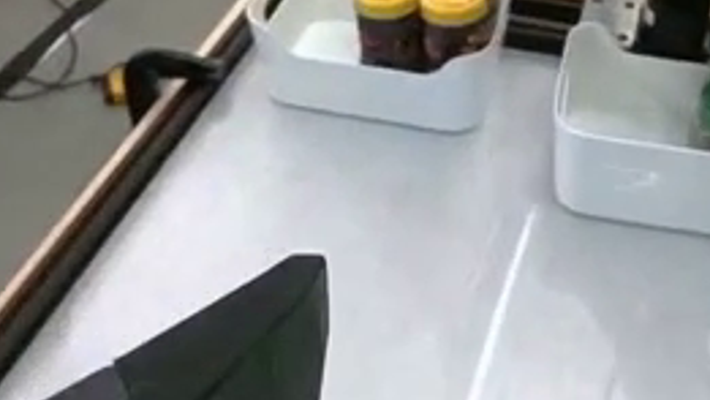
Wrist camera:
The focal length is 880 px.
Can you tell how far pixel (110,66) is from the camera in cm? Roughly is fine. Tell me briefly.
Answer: Around 223 cm.
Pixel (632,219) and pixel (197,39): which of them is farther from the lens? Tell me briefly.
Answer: Pixel (197,39), it's more distant.
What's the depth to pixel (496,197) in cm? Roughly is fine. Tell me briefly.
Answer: Approximately 65 cm.
